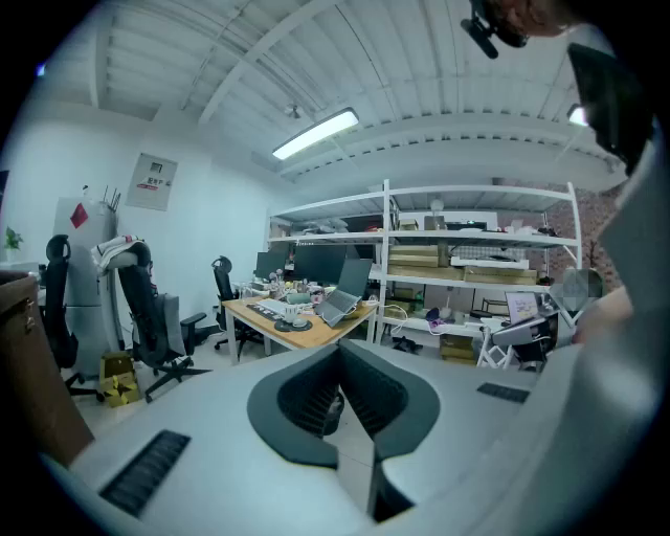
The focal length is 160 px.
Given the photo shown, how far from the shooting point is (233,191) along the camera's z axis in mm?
1949

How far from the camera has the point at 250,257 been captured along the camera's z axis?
2298mm

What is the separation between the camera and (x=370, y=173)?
7.219ft

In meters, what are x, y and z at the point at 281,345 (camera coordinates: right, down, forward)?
(-0.726, 1.065, 1.854)

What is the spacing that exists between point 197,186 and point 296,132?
4.947ft

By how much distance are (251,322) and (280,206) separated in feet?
8.023

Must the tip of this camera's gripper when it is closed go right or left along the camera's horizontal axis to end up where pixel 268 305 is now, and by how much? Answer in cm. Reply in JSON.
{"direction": "left", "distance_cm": 52.6}

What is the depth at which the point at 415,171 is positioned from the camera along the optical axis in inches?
74.59

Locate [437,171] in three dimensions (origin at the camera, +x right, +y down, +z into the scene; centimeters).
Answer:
(137.1, -127.8, 177.9)

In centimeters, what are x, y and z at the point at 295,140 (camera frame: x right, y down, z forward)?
(-46.1, -137.6, 147.4)

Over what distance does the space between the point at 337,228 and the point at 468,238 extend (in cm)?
263.5

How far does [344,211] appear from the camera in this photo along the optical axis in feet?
7.316

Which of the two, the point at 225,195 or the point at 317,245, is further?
the point at 225,195

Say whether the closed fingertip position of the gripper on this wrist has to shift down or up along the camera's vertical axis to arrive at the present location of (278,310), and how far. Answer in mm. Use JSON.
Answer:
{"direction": "down", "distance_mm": 268}

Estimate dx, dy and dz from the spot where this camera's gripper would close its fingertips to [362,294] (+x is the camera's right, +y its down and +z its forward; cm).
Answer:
(14.6, 13.2, 82.4)

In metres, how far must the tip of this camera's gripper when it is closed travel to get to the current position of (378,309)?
1.516

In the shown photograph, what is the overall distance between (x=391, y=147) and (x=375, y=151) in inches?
9.96

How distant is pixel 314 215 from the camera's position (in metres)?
2.447

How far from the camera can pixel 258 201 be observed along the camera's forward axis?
2348mm

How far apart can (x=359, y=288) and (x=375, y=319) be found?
663mm

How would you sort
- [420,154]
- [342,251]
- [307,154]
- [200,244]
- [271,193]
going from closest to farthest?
[342,251], [200,244], [420,154], [307,154], [271,193]

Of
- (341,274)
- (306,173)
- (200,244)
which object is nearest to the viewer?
(341,274)

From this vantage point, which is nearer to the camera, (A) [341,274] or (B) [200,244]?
(A) [341,274]

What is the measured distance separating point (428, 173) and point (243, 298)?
8.783 feet

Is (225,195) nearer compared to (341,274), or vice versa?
(341,274)

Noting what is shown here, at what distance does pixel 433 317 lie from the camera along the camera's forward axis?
132.7 centimetres

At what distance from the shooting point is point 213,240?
5.770 feet
